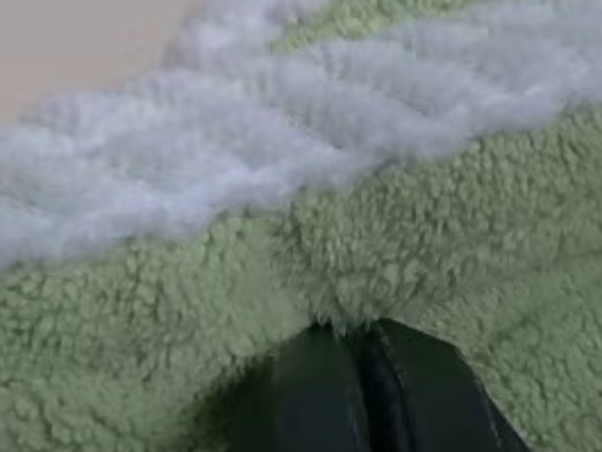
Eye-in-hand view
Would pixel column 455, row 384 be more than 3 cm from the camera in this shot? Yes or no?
yes
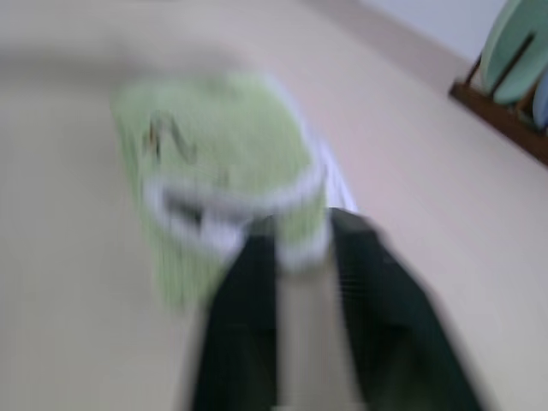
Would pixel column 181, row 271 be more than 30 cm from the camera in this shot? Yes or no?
no
